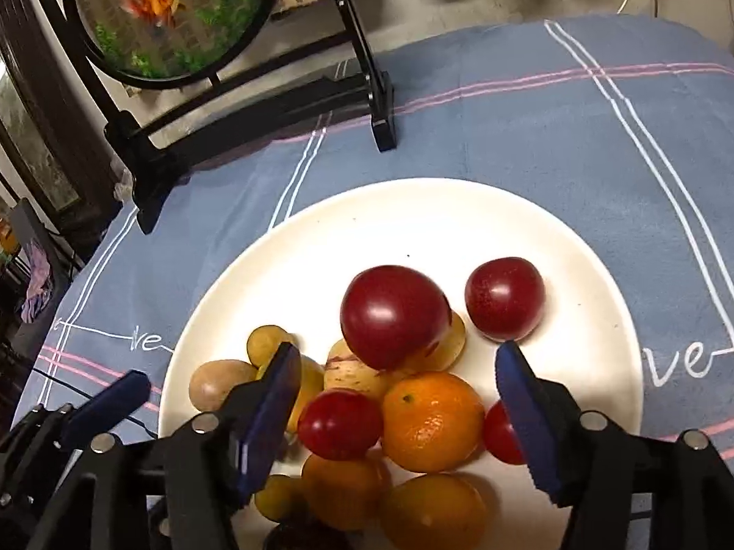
For the white plate at x=436, y=221 to reach the location of the large red plum at x=393, y=316, what distances along the camera's left/right, up/down and forward/back are needed?
Options: left: 2.5 cm; up: 4.1 cm; back: 10.3 cm | right: 2.5 cm; up: 4.1 cm; back: 10.3 cm | left: 2.5 cm; down: 4.1 cm; back: 10.3 cm | right: 2.5 cm; down: 4.1 cm; back: 10.3 cm
Answer: left: 2.5 cm; down: 4.1 cm; back: 10.3 cm
Is the large red plum narrow enough to fit between the fingers when they open to 6 cm?
Options: Yes | No
Answer: Yes
